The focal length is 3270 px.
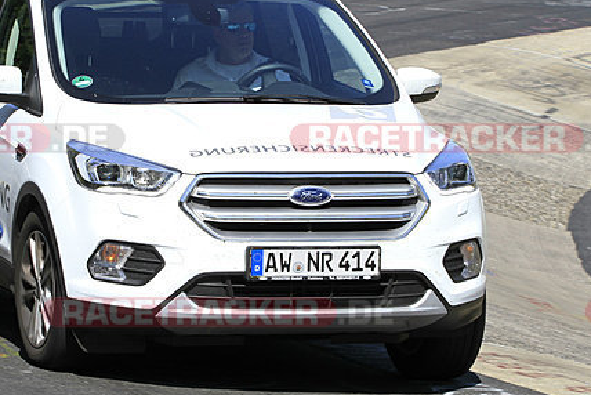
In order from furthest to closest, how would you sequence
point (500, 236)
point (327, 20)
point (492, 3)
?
point (492, 3) > point (500, 236) > point (327, 20)

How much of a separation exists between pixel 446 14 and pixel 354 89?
3477cm

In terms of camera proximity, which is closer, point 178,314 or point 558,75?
point 178,314

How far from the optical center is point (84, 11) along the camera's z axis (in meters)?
16.5

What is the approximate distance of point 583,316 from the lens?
2389cm

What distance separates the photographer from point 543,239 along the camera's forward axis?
29.6 metres

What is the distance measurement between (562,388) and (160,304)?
2.63 meters

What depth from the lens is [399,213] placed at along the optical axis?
14500mm

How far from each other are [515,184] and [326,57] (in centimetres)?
1664

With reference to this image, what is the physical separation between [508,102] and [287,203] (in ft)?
84.6

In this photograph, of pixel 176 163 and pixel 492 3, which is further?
pixel 492 3

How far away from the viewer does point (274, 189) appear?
14.1 metres

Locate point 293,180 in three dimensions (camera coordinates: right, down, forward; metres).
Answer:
(-0.01, -0.07, 14.12)

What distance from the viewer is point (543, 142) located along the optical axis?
3723 centimetres

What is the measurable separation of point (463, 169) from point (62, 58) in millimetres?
2103

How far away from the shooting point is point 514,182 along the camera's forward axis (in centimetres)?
3350

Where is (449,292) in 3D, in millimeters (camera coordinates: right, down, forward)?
(697, 428, 14804)

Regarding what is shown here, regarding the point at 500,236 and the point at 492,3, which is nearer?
the point at 500,236

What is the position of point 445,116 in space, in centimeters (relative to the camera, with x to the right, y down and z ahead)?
(171, -92, 3736)

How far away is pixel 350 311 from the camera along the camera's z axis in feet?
47.1

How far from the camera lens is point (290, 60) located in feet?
54.7

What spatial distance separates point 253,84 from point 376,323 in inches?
80.3

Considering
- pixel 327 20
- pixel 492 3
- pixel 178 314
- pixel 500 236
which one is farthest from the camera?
pixel 492 3
